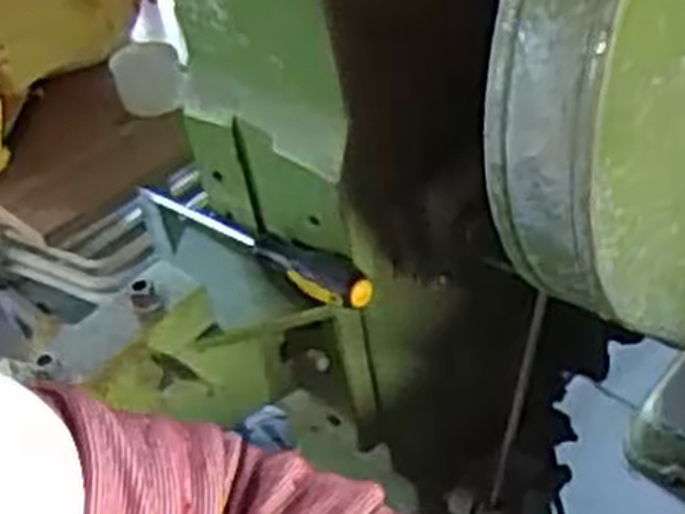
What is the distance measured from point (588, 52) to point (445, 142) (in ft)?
0.725

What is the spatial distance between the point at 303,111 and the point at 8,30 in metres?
0.371

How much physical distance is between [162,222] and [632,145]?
0.468m

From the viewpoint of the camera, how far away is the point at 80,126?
116.9cm

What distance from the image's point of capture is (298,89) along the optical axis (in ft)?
2.599

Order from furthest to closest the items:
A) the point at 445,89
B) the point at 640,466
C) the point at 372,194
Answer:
the point at 640,466 → the point at 372,194 → the point at 445,89

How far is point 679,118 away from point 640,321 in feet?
0.457

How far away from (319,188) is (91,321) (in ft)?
1.049

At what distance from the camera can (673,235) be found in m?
0.753

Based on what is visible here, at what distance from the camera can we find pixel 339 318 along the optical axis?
2.784 ft

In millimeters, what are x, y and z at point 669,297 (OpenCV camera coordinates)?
(231, 28, 787)

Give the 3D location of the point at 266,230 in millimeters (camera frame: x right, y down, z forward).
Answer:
(-54, -20, 877)

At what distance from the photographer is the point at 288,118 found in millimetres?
810

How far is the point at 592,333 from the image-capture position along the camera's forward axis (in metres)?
1.084

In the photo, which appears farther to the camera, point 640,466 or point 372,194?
point 640,466

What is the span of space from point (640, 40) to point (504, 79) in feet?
0.259

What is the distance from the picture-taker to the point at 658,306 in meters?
0.774

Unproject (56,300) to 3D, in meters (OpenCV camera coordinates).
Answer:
(-0.244, 0.038, 1.045)

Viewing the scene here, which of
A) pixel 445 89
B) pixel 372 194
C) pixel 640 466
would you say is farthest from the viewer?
pixel 640 466

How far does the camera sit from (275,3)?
0.757 meters

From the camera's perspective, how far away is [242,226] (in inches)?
35.99
